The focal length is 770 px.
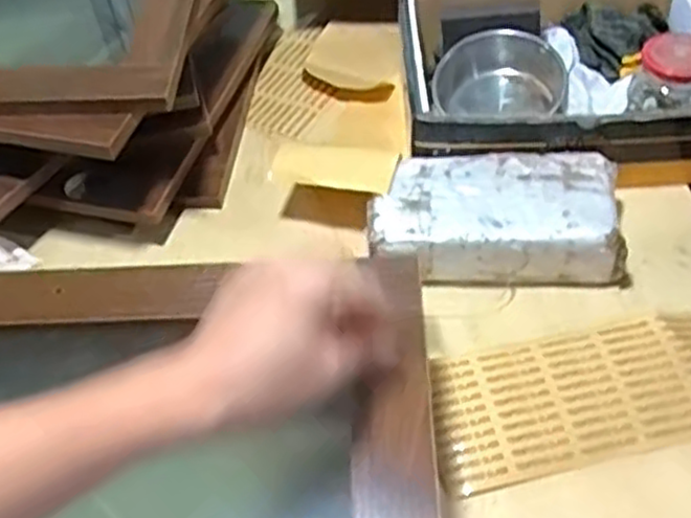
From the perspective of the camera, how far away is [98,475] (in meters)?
0.340

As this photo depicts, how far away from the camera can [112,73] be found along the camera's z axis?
0.647 meters

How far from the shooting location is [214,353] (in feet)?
1.187

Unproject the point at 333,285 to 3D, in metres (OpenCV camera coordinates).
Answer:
(-0.006, 0.013, 0.374)

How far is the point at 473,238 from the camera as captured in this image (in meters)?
0.626

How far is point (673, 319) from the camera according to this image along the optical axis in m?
0.607

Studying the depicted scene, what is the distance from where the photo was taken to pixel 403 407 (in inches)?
16.81

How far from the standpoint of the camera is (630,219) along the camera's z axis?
2.312 feet

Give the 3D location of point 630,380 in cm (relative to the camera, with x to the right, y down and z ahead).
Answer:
(21.7, 9.2, 57.8)

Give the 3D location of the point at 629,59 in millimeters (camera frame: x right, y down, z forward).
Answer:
(276, -194, 746)

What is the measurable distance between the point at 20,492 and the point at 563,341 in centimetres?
41.6

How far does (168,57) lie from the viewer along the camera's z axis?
2.127ft

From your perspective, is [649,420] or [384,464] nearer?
[384,464]

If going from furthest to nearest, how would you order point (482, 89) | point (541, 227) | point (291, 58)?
point (291, 58), point (482, 89), point (541, 227)

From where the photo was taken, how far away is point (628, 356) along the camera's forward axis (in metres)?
0.588

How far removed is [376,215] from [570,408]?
0.726 feet

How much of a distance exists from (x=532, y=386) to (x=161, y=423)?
32.6 cm

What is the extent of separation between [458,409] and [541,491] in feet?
0.271

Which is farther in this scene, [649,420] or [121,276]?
[649,420]

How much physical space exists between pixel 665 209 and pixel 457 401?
29.6 cm

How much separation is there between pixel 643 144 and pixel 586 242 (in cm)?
13.7

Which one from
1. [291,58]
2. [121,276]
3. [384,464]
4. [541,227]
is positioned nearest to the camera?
[384,464]

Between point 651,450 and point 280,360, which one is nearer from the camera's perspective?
point 280,360
